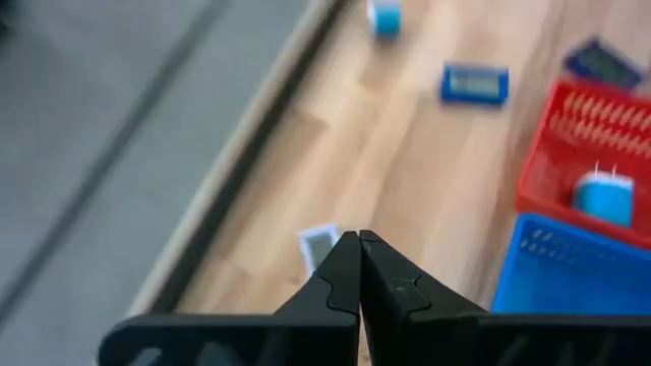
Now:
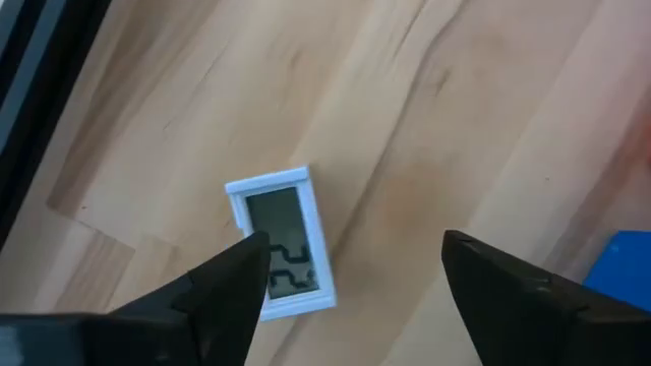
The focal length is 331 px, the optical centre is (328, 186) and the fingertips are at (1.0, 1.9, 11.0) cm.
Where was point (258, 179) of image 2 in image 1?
[316, 229]
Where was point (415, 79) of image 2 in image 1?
[384, 184]
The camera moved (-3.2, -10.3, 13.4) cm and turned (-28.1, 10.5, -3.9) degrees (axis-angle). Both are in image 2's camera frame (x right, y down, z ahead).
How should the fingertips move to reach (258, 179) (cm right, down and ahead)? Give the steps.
Same point in image 1: (316, 229)
Lens distortion: small
Corrected for the turn = (316, 229) rotated by (28.1, -10.5, 3.9) degrees = (253, 56)
Shift in y = 56 − 179 = -123 px
Pixels from centre = 56 − 186 = -130 px
Depth = (focal length × move down − pixels from centre × move ahead) / shift = (331 × (-10.3) − (-130) × 13.4) / (-123) = (-3409.3 − (-1742)) / (-123) = -1667.3 / (-123) = 13.6 cm
Right of the camera = (x − centre x) × depth / focal length = (258 − 328) × 13.6 / 331 = -2.9 cm
Down from the camera = (y − centre y) × depth / focal length = (179 − 186) × 13.6 / 331 = -0.3 cm
Offset = (right, down, depth) − fingertips = (-2.9, -0.3, 13.6) − (1.0, 1.9, 11.0) = (-3.9, -2.2, 2.6) cm
Is that point where the fingertips would close? no
